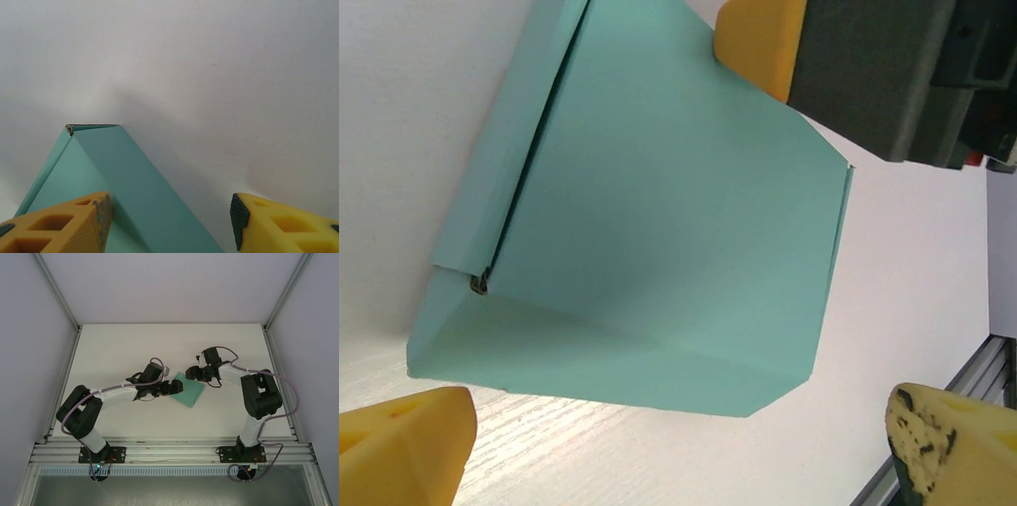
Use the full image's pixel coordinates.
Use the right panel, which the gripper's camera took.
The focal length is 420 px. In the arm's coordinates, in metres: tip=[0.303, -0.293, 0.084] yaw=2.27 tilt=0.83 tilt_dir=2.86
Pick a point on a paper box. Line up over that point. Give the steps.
Paper box: at (658, 211)
Where the gripper would land: (583, 361)
Error right in the picture ≈ 0.022 m
Error up in the picture ≈ 0.046 m
Picture right, in the arm's axes = (cos(yaw), sin(yaw)) = (cos(2.27), sin(2.27)) = (-0.644, 0.765)
Picture up, in the arm's axes = (-sin(yaw), cos(yaw)) = (-0.765, -0.644)
Move = error right × picture right + error up × picture up = 0.022 × (-0.644, 0.765) + 0.046 × (-0.765, -0.644) = (-0.049, -0.013) m
New position = tip + move = (0.303, -0.293) + (-0.049, -0.013) = (0.254, -0.306) m
Distance to move = √((-0.049)² + (-0.013)²) = 0.051 m
Lined up to begin with (within 0.02 m)? 0.051 ≥ 0.02, so no
